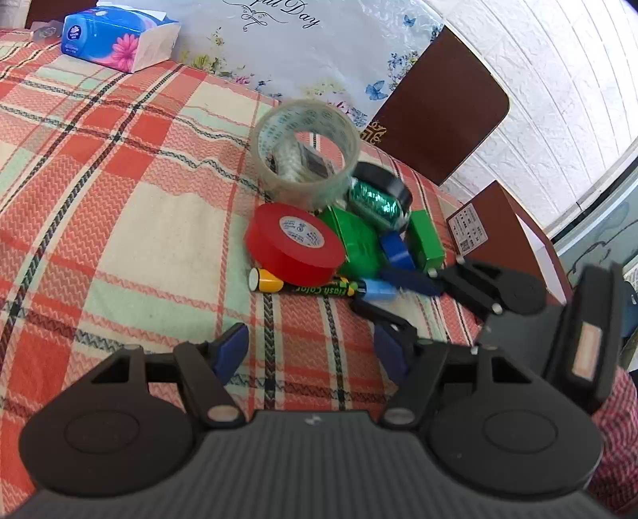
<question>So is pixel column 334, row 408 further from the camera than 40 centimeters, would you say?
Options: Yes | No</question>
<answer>No</answer>
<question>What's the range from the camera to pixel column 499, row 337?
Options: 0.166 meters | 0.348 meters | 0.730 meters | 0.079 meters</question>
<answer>0.166 meters</answer>
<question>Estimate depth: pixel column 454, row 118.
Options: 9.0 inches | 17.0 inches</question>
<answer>17.0 inches</answer>
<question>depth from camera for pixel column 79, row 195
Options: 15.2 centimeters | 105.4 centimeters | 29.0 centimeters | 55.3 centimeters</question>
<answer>15.2 centimeters</answer>
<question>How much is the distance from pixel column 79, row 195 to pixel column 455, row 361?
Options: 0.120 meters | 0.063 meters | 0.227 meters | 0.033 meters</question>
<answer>0.227 meters</answer>
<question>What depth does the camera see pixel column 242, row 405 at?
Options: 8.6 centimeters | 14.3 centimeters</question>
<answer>14.3 centimeters</answer>
